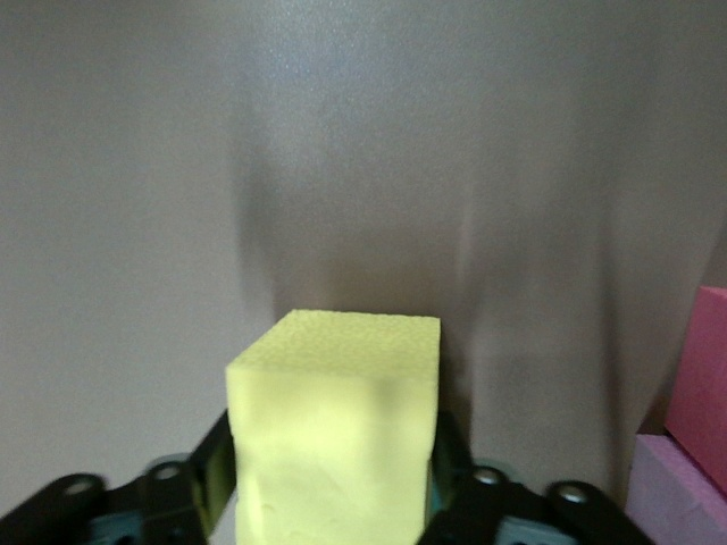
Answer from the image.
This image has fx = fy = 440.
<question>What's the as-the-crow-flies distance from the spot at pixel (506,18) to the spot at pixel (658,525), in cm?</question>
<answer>It comes to 19.0 cm.</answer>
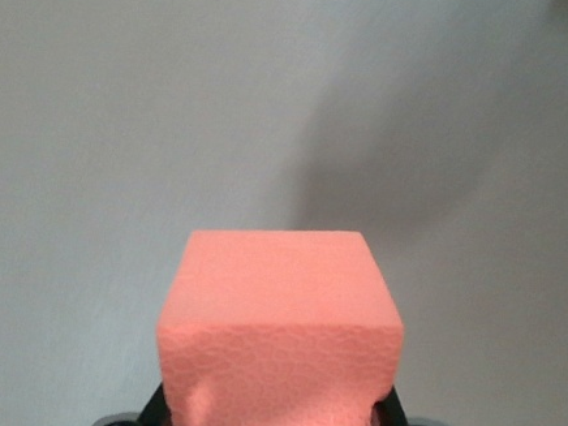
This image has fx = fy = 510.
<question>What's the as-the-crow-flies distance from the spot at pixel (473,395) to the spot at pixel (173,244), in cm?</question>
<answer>It comes to 18.5 cm.</answer>
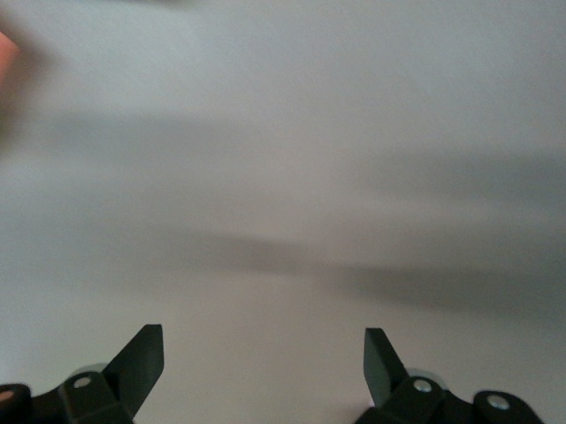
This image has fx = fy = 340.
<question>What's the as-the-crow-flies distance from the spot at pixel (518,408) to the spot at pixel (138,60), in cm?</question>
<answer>It comes to 27.0 cm.</answer>
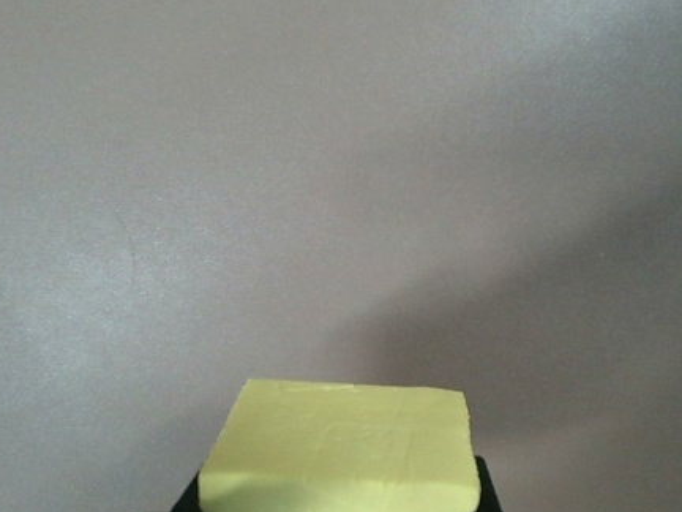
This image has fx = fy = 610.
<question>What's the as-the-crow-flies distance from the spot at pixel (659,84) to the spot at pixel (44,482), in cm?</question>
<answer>It comes to 30.7 cm.</answer>
